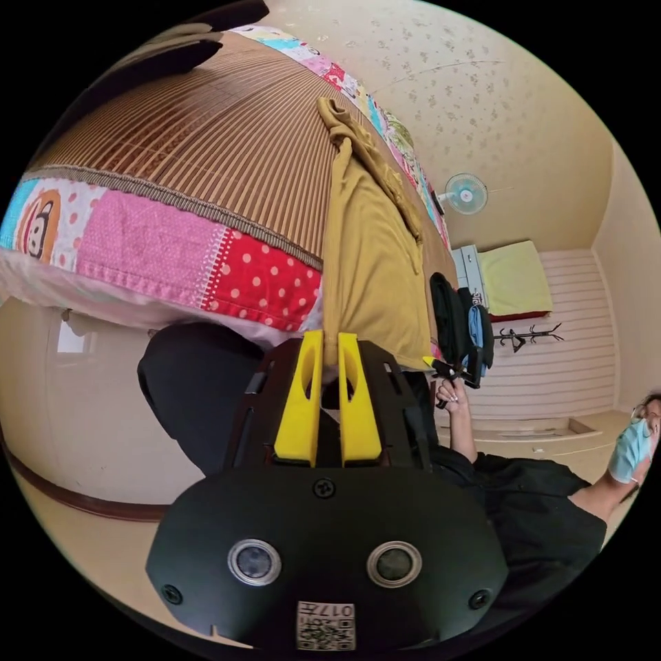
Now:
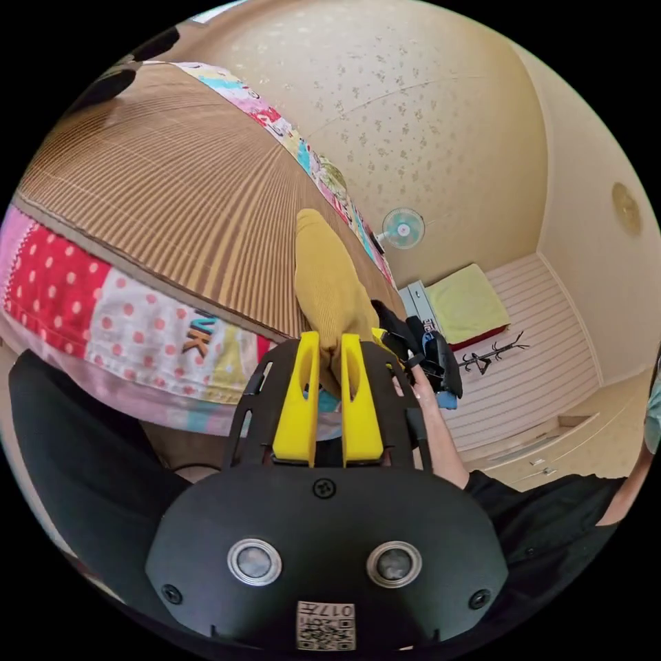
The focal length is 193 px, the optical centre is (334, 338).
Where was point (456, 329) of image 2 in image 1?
[499, 302]
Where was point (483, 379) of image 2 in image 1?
[514, 357]
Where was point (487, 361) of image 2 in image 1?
[522, 341]
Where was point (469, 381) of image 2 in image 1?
[501, 355]
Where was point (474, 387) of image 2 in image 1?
[504, 362]
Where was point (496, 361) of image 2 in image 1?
[529, 344]
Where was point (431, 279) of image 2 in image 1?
[485, 246]
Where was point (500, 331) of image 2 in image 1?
[541, 315]
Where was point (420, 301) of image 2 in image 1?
[471, 266]
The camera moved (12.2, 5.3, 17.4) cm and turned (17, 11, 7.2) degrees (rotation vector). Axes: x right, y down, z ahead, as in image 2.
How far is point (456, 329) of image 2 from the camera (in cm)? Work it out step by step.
Same point in image 1: (499, 302)
Lens distortion: too large to triangulate
Estimated depth ≈ 244.4 cm
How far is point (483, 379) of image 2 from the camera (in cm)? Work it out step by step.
Same point in image 1: (514, 357)
Lens distortion: too large to triangulate
Estimated depth ≈ 227.5 cm
